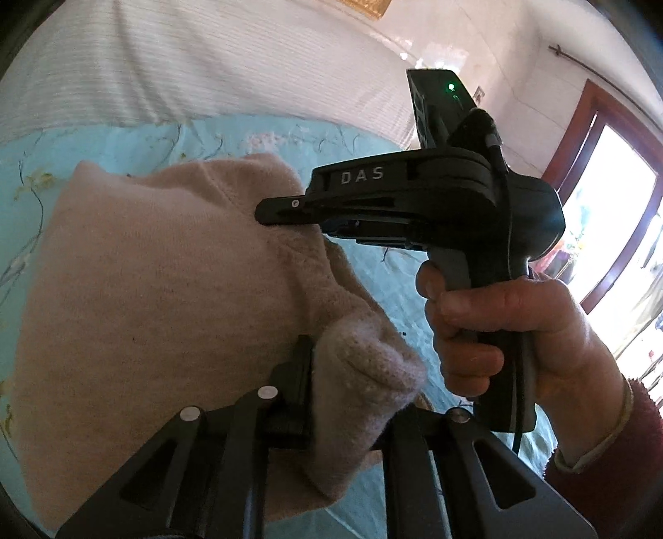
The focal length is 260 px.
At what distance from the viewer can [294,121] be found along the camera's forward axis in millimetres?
416

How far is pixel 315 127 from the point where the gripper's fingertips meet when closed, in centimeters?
44.9

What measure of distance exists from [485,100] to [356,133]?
3.855 ft

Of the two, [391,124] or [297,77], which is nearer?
[297,77]

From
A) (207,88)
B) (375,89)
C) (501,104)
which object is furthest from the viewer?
(501,104)

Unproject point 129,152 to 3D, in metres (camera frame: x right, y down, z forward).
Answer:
(-0.251, -0.160, 0.219)

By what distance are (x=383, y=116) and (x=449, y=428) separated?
71.8cm

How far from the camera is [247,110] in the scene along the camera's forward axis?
14.58 inches

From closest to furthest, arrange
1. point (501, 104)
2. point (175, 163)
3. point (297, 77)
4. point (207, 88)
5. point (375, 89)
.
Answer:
1. point (175, 163)
2. point (207, 88)
3. point (297, 77)
4. point (375, 89)
5. point (501, 104)

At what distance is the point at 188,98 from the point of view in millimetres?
293

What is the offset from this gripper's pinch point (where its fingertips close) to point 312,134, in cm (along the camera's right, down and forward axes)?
(-2.7, -29.7, 28.2)

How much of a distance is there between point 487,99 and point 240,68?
1.429 meters

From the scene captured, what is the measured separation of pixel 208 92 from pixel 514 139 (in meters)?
1.747

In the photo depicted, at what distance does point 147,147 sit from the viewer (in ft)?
0.778

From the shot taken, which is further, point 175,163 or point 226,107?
point 226,107

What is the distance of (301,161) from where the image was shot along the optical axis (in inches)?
13.42

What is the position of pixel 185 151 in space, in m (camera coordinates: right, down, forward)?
(-0.183, -0.164, 0.260)

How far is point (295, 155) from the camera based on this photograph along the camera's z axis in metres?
0.343

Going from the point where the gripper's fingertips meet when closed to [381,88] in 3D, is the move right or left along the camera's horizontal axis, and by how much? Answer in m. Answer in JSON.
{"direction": "right", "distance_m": 0.139}

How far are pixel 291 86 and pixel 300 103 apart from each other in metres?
0.045

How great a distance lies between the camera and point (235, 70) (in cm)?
30.7

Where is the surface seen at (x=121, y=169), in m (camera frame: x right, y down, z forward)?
(-0.239, -0.126, 0.202)

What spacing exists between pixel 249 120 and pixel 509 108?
5.513 ft

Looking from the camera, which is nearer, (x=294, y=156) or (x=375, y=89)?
(x=294, y=156)

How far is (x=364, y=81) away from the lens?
1.571 ft

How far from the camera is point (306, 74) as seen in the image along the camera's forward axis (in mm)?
390
